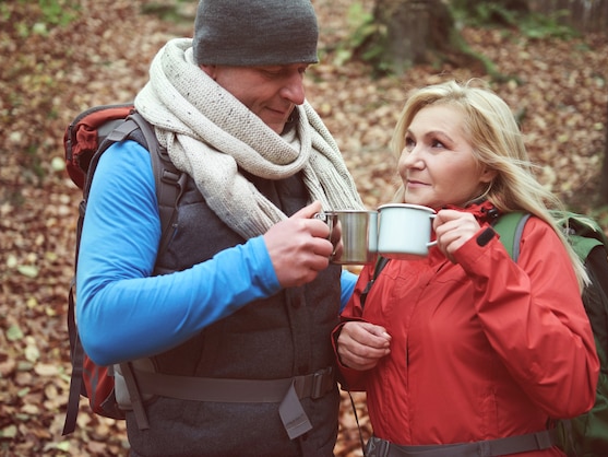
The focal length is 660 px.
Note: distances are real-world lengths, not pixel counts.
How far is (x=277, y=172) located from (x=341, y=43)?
973cm

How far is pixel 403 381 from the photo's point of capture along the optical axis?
231 cm

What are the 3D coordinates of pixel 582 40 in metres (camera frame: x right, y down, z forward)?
(5.11, -3.44, 12.27)

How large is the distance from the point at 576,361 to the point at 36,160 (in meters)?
7.07

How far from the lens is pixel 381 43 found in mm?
10820

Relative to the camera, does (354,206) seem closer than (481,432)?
No

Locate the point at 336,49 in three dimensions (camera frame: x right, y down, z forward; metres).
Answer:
(0.56, -3.07, 11.40)

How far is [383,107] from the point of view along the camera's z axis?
9.69 metres

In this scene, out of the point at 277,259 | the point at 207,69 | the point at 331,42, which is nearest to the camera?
the point at 277,259

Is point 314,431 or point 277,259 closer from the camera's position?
point 277,259

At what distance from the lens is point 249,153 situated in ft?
7.29

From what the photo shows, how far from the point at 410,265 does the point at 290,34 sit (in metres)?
0.94

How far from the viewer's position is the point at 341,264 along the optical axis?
86.6 inches

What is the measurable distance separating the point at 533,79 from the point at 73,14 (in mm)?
8030

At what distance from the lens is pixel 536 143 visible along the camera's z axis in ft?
28.3

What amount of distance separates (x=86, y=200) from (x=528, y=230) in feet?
5.04

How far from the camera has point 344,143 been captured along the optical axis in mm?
8874

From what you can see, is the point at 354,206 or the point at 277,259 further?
the point at 354,206

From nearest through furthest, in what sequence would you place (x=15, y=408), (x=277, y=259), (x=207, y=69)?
1. (x=277, y=259)
2. (x=207, y=69)
3. (x=15, y=408)

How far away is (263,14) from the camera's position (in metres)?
2.20

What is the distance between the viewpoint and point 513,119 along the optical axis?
101 inches

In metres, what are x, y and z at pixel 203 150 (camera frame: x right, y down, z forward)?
(-0.33, -0.26, 2.17)

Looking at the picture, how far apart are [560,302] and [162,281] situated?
123cm
